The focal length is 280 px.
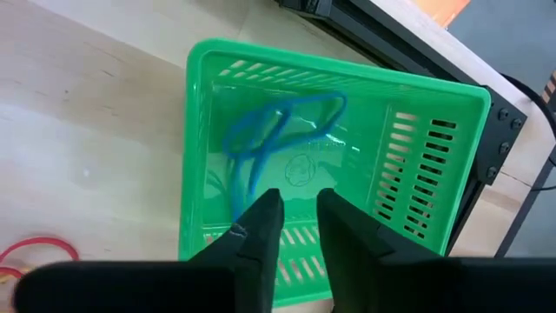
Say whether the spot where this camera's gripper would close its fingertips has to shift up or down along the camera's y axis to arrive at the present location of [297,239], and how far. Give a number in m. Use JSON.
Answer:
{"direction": "down", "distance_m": 0.034}

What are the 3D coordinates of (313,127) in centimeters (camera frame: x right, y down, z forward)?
(2.3, -1.8, 17.8)

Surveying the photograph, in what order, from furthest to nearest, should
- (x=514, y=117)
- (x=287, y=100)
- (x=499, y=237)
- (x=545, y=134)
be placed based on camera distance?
(x=499, y=237), (x=545, y=134), (x=514, y=117), (x=287, y=100)

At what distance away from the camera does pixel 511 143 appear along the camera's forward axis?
8.65 inches

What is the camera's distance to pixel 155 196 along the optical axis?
156mm

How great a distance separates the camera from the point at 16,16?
11.7cm

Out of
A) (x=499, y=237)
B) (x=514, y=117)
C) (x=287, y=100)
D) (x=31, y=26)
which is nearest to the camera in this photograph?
(x=31, y=26)

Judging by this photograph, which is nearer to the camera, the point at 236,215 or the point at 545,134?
the point at 236,215

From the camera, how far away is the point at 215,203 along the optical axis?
0.17 m

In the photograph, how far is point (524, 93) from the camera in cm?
25.2

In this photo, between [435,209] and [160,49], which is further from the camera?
[435,209]

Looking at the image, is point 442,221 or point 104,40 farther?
point 442,221

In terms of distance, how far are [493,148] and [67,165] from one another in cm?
27.8

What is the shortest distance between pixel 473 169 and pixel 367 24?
143 mm

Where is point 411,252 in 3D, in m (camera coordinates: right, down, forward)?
(0.030, 0.021, 0.062)

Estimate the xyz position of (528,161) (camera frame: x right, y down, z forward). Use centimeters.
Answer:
(25.1, 0.6, 27.8)

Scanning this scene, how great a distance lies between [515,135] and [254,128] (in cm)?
20.8

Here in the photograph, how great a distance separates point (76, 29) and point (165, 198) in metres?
0.09

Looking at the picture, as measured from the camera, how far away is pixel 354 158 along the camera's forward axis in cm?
19.6

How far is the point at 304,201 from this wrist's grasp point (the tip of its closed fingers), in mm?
83

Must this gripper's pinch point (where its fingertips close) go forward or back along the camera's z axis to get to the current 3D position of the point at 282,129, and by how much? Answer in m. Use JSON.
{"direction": "forward", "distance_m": 0.062}

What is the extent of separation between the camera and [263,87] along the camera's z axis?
15.8 cm

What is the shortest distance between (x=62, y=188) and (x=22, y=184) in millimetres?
16

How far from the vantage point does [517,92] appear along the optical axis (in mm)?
245

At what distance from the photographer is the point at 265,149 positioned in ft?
0.56

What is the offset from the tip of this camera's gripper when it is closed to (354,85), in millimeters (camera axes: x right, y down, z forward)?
(29, -54, 34)

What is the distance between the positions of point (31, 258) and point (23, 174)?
4.5 centimetres
